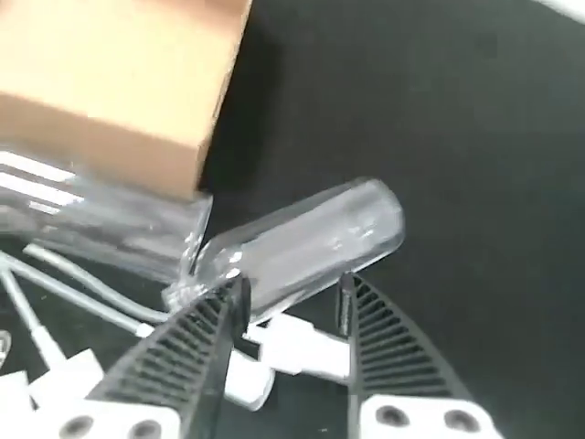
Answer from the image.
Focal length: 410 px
what's the real distance pixel (120, 173) to pixel (84, 371)
Measure in metres. Tell me briefly. Answer: Going straight from pixel (120, 173) to pixel (84, 371) covers 0.083 meters.
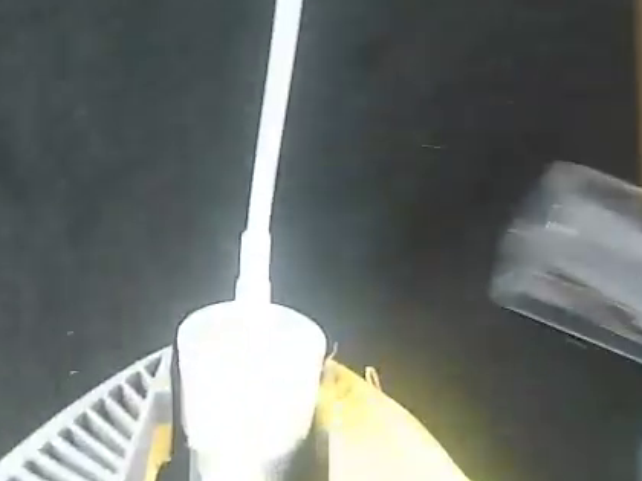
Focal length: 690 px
what's the real distance pixel (589, 28) to pixel (145, 246)
Measure in metres. Tell me briefly. Answer: Going straight from pixel (589, 28) to pixel (145, 246) covers 0.145 meters.
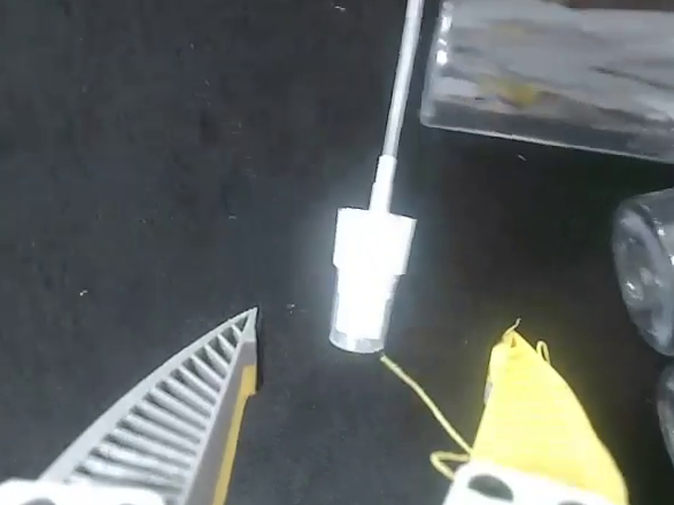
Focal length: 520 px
what's the real distance pixel (214, 183) to pixel (20, 133)
Measure in metres. Tell me briefly. Answer: Going straight from pixel (214, 183) to pixel (20, 133) covers 0.083 meters.
